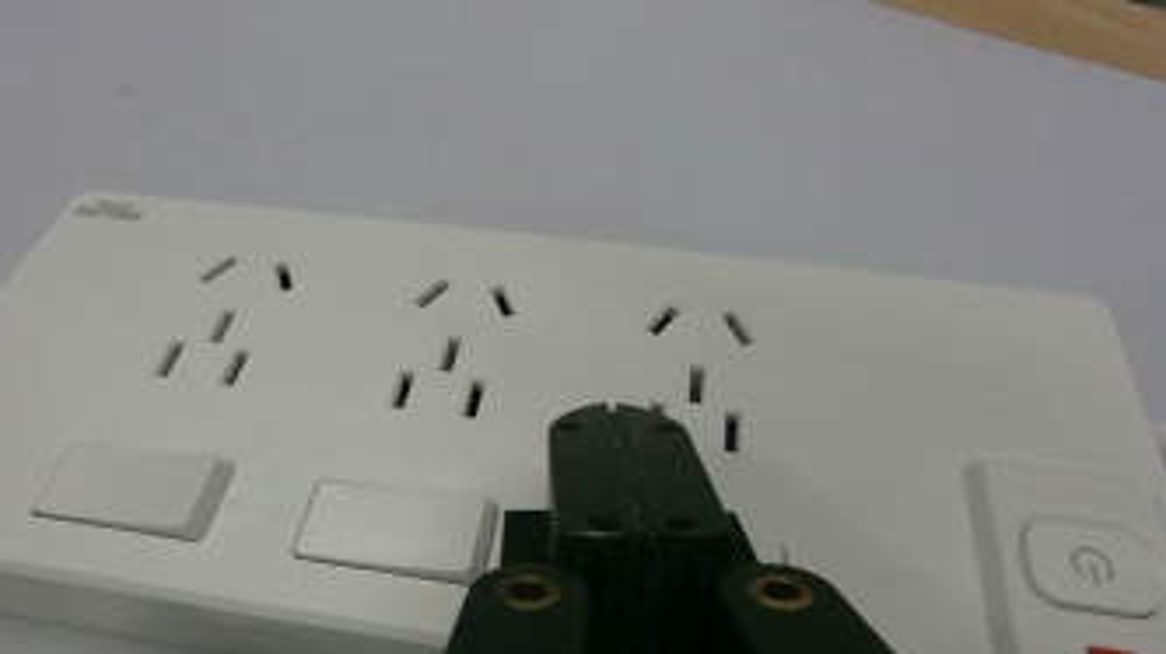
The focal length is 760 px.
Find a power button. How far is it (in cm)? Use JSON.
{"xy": [1090, 564], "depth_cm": 11.0}
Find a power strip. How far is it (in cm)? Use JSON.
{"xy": [208, 456], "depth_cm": 12.2}
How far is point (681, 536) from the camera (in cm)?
7.3
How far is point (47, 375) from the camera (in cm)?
13.5
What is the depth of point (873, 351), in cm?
13.6
